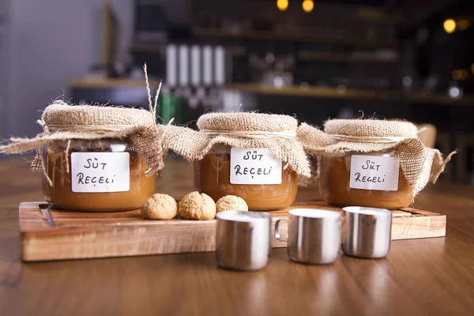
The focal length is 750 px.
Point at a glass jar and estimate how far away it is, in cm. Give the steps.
Pixel: (95, 175)
Edges: (44, 170), (154, 182)
Apparent span = sqrt((154 - 44)^2 + (182 - 170)^2) = 111 px
Physical span ≈ 9.8 cm
Depth = focal length * physical span / apparent span = 750 * 9.8 / 111 = 66.2 cm
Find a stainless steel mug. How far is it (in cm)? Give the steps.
Pixel: (312, 235)
Edges: (275, 223), (340, 244)
Apparent span = sqrt((340 - 275)^2 + (244 - 223)^2) = 68 px
Physical span ≈ 5.2 cm
Depth = focal length * physical span / apparent span = 750 * 5.2 / 68 = 57.4 cm
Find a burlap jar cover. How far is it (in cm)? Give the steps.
Pixel: (377, 141)
Edges: (299, 126), (446, 162)
Apparent span = sqrt((446 - 299)^2 + (162 - 126)^2) = 151 px
Physical span ≈ 14.5 cm
Depth = focal length * physical span / apparent span = 750 * 14.5 / 151 = 72.0 cm
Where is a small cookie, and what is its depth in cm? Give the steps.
Pixel: (197, 207)
Edges: (178, 205), (215, 208)
Apparent span = sqrt((215 - 178)^2 + (208 - 205)^2) = 37 px
Physical span ≈ 3.1 cm
Depth = focal length * physical span / apparent span = 750 * 3.1 / 37 = 62.8 cm
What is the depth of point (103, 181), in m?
0.659
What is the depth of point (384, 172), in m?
0.717
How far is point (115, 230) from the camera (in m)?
0.591
